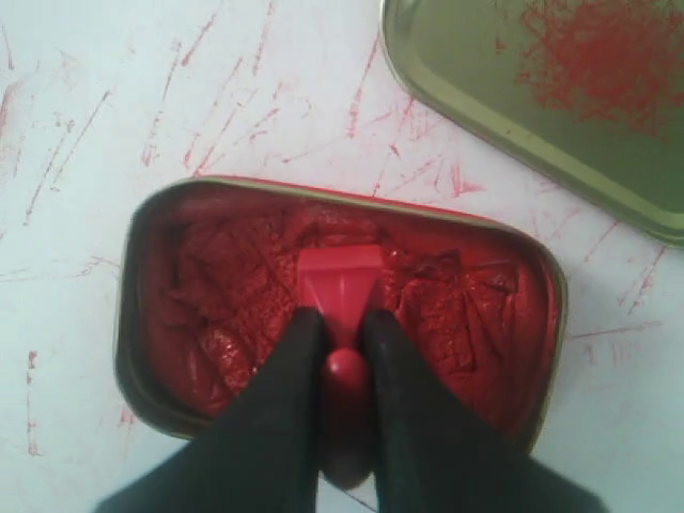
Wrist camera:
What's the length of the vector from the point at (224, 460) to the point at (218, 97)? [centimetres] Round it. Spell it out.
thirteen centimetres

Camera-to-point at (241, 400) range? [centimetres] Round it. Spell it out.
nine centimetres

How far away from the viewer does the point at (36, 314) sit? [centimetres] Round it. Spell it out.
nineteen centimetres

